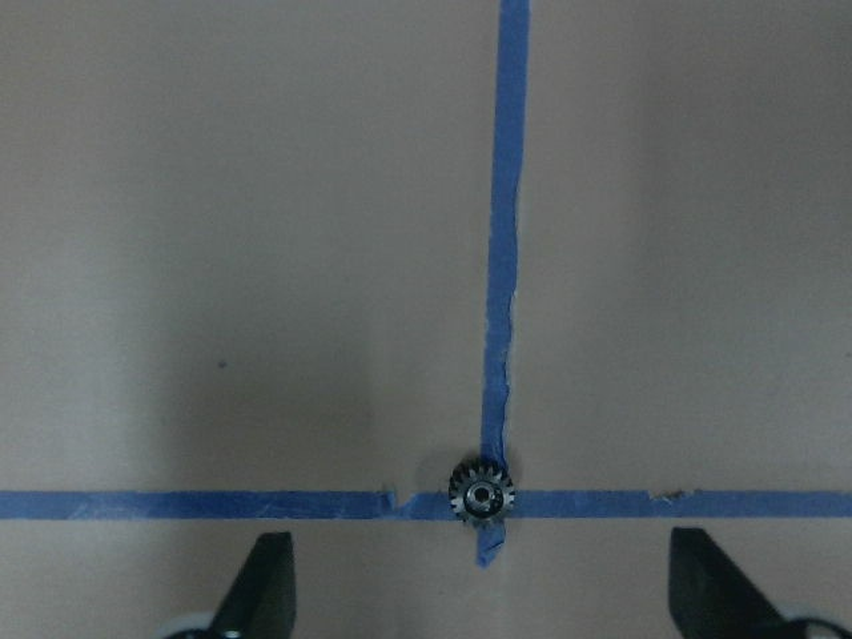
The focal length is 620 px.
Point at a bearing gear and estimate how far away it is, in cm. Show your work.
Position in the image: (481, 485)
Edge pixels: (470, 461), (491, 523)
Size in the image = sqrt((491 - 470)^2 + (523 - 461)^2) = 65 px
Actual size: about 2.2 cm
Distance from the camera = focal length * actual size / size in the image = 620 * 2.2 / 65 = 21.0 cm
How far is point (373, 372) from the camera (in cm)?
20.8
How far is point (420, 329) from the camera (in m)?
0.208
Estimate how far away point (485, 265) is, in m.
0.206
